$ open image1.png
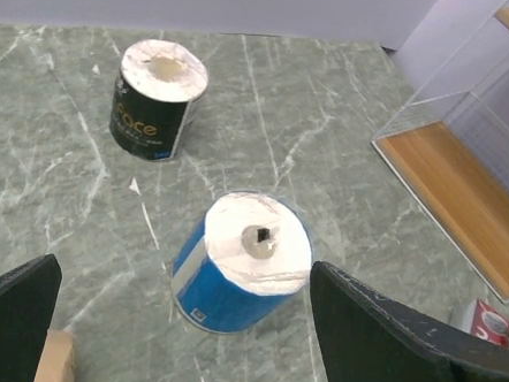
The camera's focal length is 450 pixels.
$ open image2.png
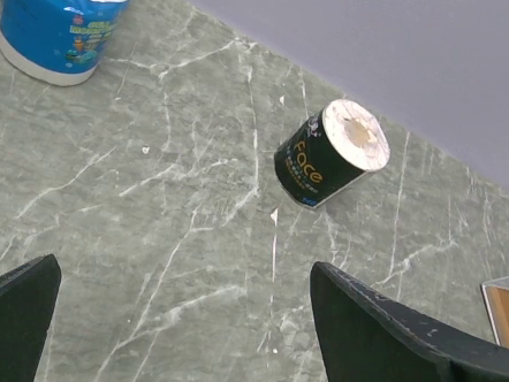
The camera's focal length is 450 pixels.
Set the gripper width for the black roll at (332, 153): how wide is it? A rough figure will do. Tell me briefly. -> 9 centimetres or so.
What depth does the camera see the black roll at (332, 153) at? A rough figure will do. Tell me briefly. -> Estimated at 50 centimetres.
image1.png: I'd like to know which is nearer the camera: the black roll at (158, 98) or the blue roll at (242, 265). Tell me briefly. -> It looks like the blue roll is nearer.
